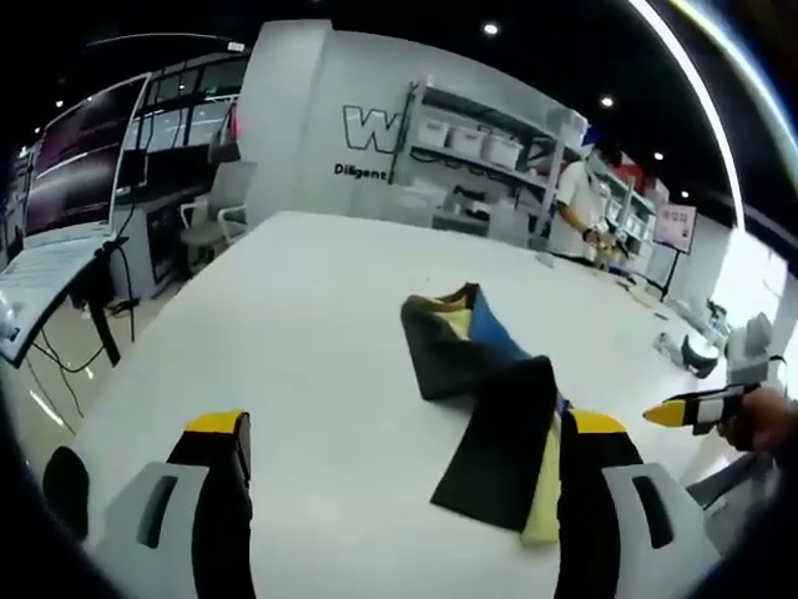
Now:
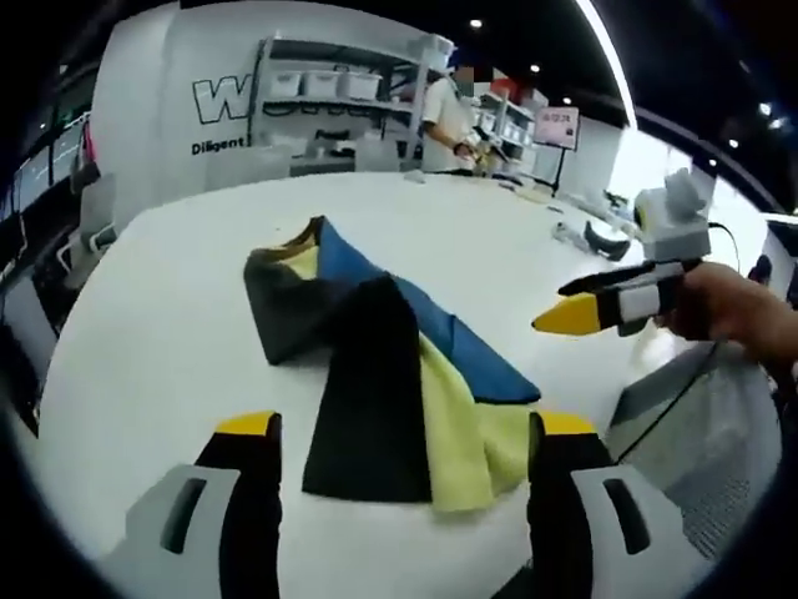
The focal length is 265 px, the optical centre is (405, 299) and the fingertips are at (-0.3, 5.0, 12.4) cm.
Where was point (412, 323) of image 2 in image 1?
[553, 403]
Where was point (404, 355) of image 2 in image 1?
[539, 423]
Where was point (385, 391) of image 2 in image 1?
[512, 444]
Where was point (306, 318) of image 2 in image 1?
[463, 373]
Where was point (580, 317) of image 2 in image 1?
[672, 414]
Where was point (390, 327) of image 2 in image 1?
[535, 401]
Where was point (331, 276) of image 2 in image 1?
[482, 341]
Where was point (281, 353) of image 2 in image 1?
[436, 393]
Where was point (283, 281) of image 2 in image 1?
[442, 334]
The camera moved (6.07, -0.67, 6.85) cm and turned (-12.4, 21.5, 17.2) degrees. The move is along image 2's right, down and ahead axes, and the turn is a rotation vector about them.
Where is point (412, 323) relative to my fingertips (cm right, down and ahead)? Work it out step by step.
Same point in image 1: (553, 403)
Lens distortion: too large to triangulate
Depth by eye ≈ 19.1 cm
Right of the camera = (x - centre x) * depth / focal length = (412 - 405) * 19.1 / 265 = 0.5 cm
Down from the camera = (y - centre y) * depth / focal length = (323 - 299) * 19.1 / 265 = 1.7 cm
Offset = (right, down, depth) - fingertips = (0.5, 1.7, 19.1) - (-0.3, 5.0, 12.4) = (0.8, -3.3, 6.7) cm
Between the fingers? no
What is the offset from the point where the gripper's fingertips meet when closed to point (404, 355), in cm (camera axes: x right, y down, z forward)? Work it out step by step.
Same point in image 1: (539, 423)
Lens distortion: too large to triangulate
Depth by eye ≈ 19.9 cm
Right of the camera = (x - centre x) * depth / focal length = (404 - 405) * 19.9 / 265 = -0.1 cm
Down from the camera = (y - centre y) * depth / focal length = (355 - 299) * 19.9 / 265 = 4.2 cm
Offset = (right, down, depth) - fingertips = (-0.1, 4.2, 19.9) - (-0.3, 5.0, 12.4) = (0.2, -0.8, 7.5) cm
Between the fingers? no
